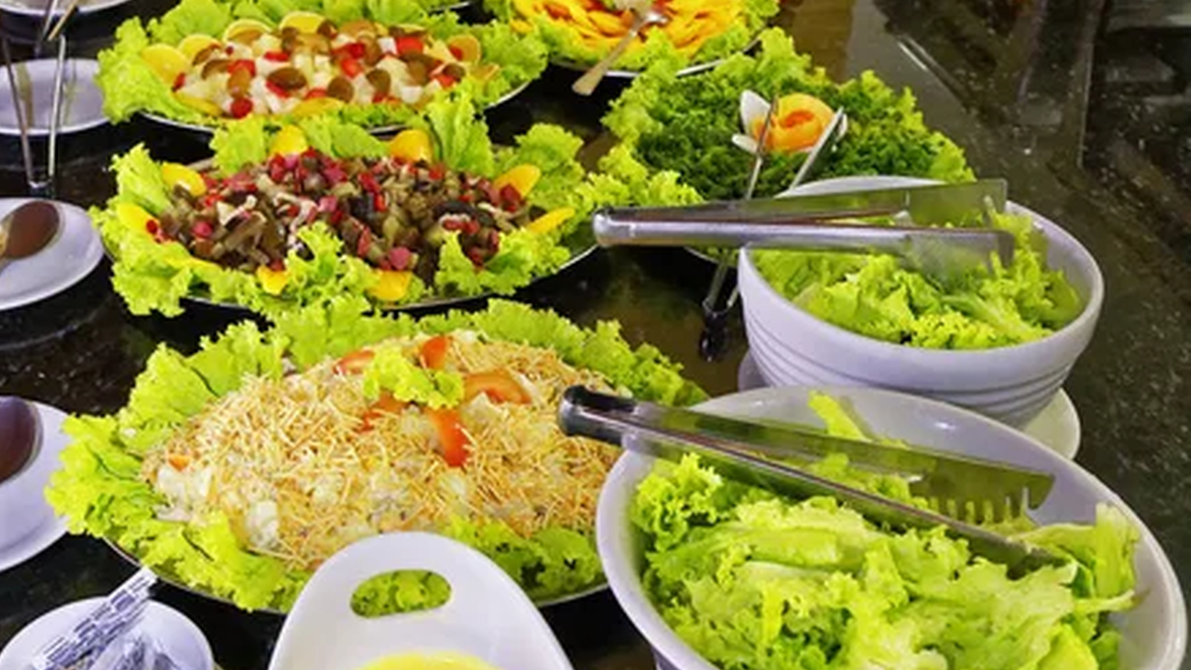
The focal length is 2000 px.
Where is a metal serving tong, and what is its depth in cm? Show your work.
Position in the image: (793, 443)
Edge pixels: (560, 405), (1053, 557)
Size in the image = √((1053 - 560)² + (557 - 405)²) = 516 px
True size ≈ 24.6 cm
Distance from the camera = focal length · true size / size in the image = 2000 · 24.6 / 516 = 95.3 cm
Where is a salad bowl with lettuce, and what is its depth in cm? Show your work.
Position in the image: (929, 318)
Edge pixels: (747, 316), (1094, 321)
Size in the image = √((1094 - 747)² + (321 - 316)²) = 347 px
True size ≈ 18.6 cm
Distance from the camera = focal length · true size / size in the image = 2000 · 18.6 / 347 = 107.2 cm
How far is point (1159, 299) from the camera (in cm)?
134.6
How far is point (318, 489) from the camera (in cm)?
105.9
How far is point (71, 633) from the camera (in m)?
0.954
